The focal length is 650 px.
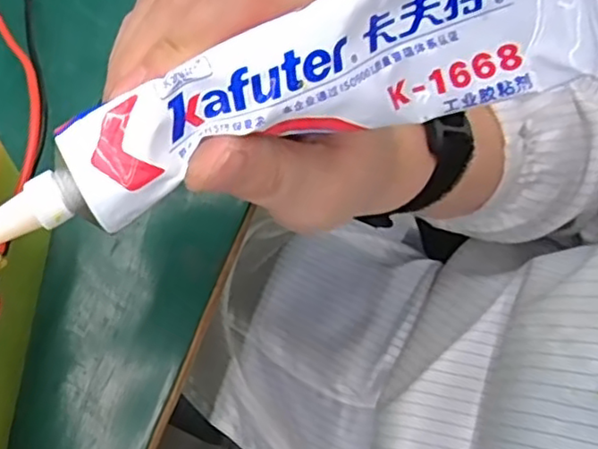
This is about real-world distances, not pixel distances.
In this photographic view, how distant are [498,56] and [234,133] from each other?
0.07 metres

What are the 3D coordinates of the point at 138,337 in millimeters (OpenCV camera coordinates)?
(-75, 52, 298)

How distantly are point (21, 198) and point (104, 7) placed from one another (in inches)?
8.56

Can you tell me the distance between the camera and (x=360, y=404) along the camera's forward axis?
408 millimetres

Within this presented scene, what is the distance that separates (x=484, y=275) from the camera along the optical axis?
0.38m

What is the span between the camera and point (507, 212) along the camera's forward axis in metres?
0.34

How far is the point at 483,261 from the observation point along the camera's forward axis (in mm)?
391

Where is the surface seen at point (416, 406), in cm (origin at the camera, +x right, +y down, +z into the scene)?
(5.0, 8.3, 33.5)

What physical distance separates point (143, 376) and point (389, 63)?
0.19 m

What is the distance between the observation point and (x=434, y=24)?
168mm

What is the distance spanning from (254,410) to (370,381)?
7.5 centimetres

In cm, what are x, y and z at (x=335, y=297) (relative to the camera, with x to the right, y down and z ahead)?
(1.9, 4.5, 43.8)

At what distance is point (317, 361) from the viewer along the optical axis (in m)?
0.42

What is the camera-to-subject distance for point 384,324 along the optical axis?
1.368ft

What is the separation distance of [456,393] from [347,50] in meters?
0.22

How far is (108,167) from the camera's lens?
0.498 ft

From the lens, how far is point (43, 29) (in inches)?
12.82
